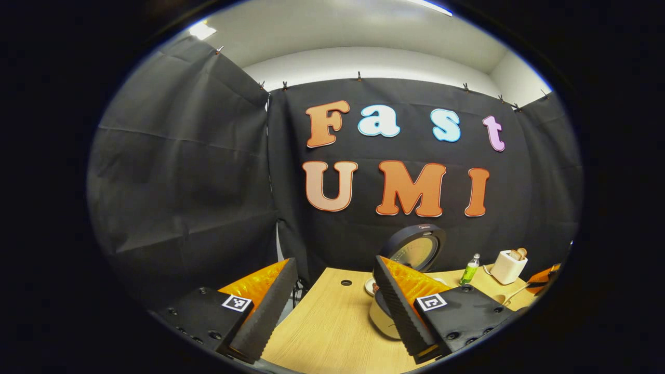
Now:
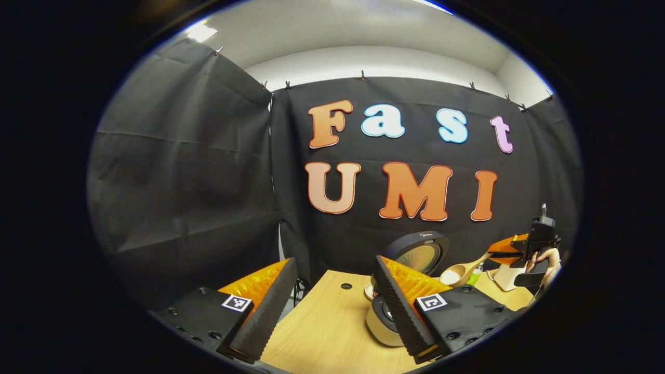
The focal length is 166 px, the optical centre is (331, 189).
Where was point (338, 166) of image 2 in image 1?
[336, 165]
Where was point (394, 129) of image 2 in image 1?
[390, 129]
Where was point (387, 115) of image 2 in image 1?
[383, 115]
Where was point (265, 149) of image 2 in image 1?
[263, 149]
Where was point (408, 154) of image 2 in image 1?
[403, 153]
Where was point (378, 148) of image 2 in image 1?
[375, 147]
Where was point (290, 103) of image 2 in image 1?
[287, 103]
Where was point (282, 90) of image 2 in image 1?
[279, 90]
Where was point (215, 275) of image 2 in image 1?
[215, 275]
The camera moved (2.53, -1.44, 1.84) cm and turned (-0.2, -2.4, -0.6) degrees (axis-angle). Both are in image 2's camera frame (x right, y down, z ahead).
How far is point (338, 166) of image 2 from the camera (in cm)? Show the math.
Same point in image 1: (336, 165)
Lens distortion: small
Without the rotation = (336, 165) rotated by (0.2, 2.4, 0.6) degrees = (343, 164)
Parallax in x = 343 - 338 = 5 px, too small to triangulate
Estimated depth ≈ 91.0 cm
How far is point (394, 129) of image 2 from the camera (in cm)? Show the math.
Same point in image 1: (390, 129)
Lens distortion: too large to triangulate
Estimated depth ≈ 81.2 cm
